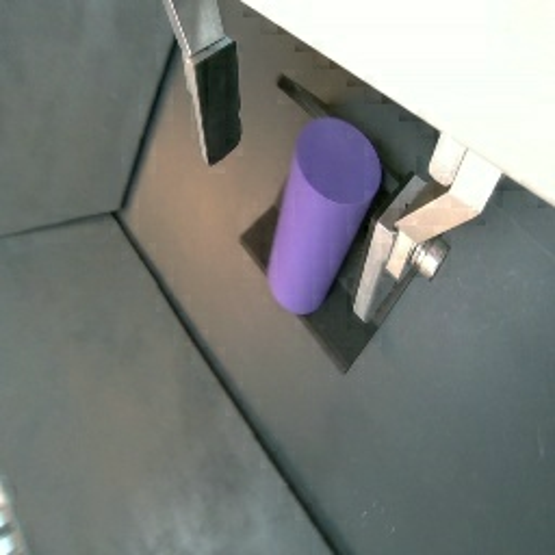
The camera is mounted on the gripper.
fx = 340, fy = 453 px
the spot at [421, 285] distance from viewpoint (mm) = 251
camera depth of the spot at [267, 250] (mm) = 283
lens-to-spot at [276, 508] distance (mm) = 315
